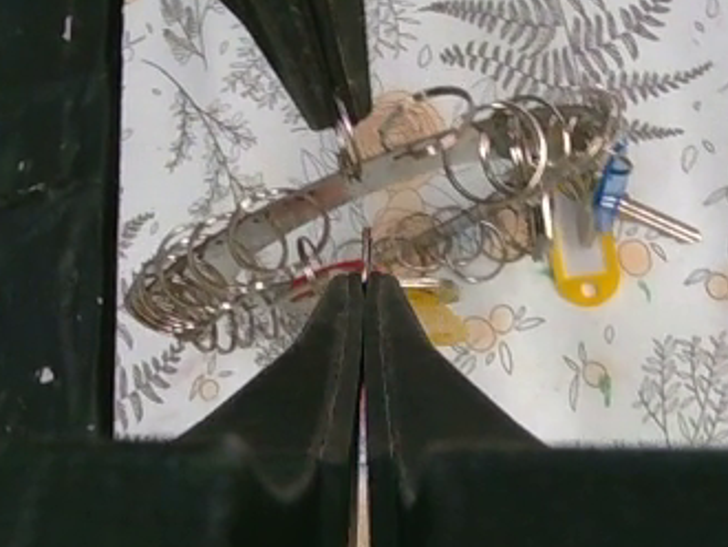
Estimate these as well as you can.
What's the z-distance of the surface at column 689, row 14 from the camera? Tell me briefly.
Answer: 31.3 cm, roughly.
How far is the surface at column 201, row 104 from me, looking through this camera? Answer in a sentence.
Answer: The surface at column 201, row 104 sits about 34.9 cm away.
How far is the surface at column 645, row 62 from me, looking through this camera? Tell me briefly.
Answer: Approximately 31.4 cm.
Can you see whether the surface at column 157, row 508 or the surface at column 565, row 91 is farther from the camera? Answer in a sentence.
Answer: The farther one is the surface at column 565, row 91.
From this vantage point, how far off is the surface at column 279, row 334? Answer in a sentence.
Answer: Its depth is about 32.6 cm.
